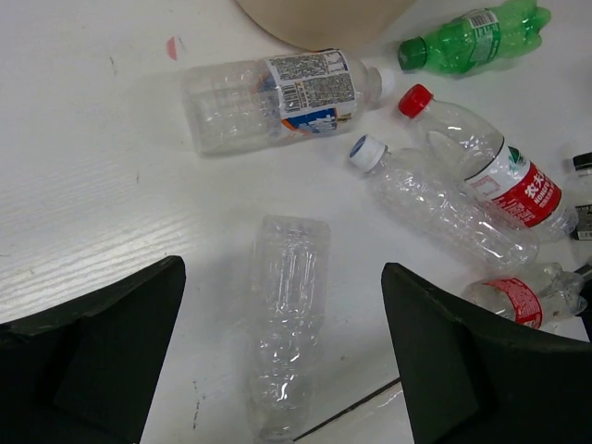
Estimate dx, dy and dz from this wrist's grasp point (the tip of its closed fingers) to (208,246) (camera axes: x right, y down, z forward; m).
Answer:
(-0.072, 0.002, 0.173)

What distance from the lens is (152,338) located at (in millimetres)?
119

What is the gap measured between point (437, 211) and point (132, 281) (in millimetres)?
325

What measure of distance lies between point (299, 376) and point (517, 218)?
0.276 metres

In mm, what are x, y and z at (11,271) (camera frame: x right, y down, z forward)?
(-220, 36, 278)

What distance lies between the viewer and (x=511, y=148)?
0.361m

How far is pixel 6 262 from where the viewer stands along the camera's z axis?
0.911ft

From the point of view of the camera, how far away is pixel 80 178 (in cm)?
29.7

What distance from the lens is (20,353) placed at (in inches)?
2.48

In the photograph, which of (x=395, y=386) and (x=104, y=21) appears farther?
(x=395, y=386)

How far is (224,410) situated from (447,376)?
0.279 metres

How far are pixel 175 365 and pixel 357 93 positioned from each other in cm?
27.8

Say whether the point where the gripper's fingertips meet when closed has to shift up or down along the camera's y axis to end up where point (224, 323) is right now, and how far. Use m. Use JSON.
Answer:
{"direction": "down", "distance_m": 0.070}

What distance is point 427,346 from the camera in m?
0.096

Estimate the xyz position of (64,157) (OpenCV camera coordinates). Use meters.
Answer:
(-0.190, -0.056, 0.295)

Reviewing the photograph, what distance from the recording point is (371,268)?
1.206ft

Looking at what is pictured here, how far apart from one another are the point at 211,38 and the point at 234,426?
1.162ft

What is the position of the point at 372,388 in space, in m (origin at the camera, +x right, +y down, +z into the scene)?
(0.075, 0.160, 0.355)

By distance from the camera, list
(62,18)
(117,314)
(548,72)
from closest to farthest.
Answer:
1. (117,314)
2. (62,18)
3. (548,72)

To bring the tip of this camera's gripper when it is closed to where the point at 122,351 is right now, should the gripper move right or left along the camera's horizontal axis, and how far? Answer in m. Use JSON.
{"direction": "left", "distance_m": 0.042}

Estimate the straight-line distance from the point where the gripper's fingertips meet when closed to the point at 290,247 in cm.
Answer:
19.6

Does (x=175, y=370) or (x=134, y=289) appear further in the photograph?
(x=175, y=370)

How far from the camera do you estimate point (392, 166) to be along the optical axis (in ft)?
1.163

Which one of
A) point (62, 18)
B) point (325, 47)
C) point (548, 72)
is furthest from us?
point (548, 72)

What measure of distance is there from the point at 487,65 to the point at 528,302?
0.933ft

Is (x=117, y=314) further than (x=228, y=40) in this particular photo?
No

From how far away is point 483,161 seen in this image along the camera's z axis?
36.0cm
